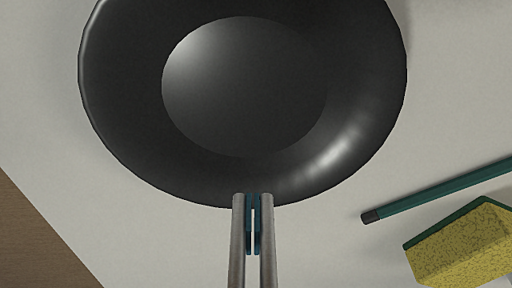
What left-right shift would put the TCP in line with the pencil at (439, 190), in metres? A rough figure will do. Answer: Right 0.14 m
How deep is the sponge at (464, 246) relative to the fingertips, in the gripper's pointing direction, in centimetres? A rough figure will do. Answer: 6 cm
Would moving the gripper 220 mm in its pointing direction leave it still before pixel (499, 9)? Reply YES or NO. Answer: NO
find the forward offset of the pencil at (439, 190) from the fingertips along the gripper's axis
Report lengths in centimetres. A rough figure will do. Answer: 8 cm
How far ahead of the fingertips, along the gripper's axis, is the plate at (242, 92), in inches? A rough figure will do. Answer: 3 in
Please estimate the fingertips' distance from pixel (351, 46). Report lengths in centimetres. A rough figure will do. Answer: 9 cm
